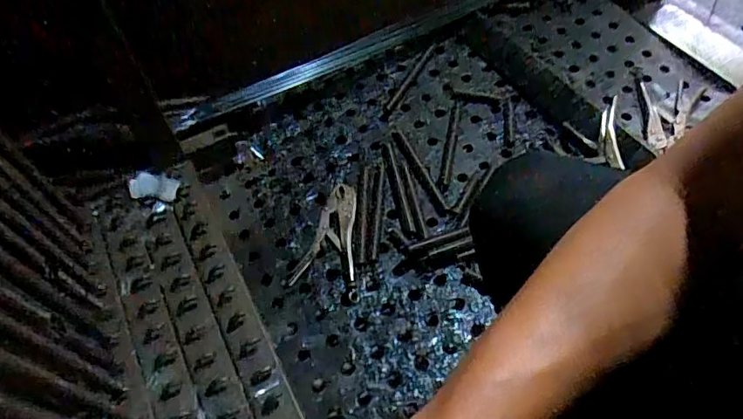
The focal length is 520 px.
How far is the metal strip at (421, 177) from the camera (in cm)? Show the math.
Edge pixels: (395, 130), (445, 213)
True size ~ 18.8 cm
Size in the image = sqrt((445 - 395)**2 + (213 - 130)**2) = 97 px
Depth = focal length * true size / size in the image = 520 * 18.8 / 97 = 100.8 cm
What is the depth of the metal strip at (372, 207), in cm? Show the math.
Edge pixels: (374, 166), (367, 263)
True size ~ 18.0 cm
Size in the image = sqrt((374 - 367)**2 + (263 - 166)**2) = 97 px
Depth = focal length * true size / size in the image = 520 * 18.0 / 97 = 96.5 cm
